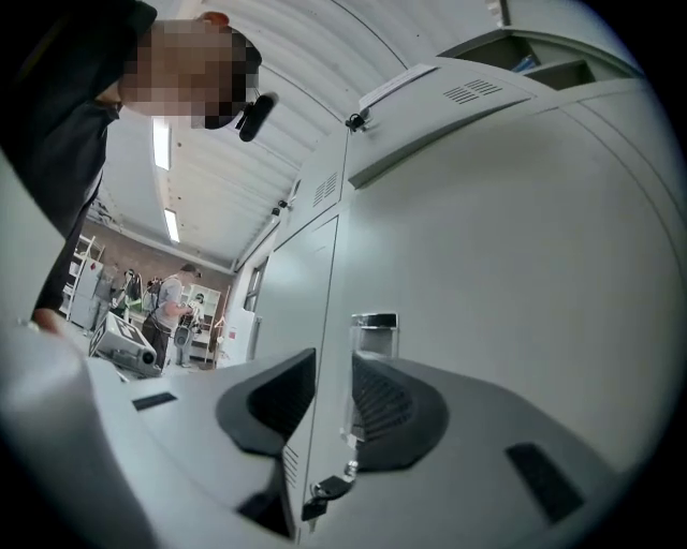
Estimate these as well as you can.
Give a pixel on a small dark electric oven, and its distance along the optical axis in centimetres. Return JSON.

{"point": null, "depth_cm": null}

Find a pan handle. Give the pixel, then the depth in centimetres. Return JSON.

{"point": null, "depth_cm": null}

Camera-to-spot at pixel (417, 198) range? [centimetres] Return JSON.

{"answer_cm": 14.7}

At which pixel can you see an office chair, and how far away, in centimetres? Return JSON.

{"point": null, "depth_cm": null}

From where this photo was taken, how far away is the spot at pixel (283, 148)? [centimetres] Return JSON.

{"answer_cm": 149.6}

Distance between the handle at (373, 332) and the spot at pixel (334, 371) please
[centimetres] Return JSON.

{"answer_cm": 6.1}

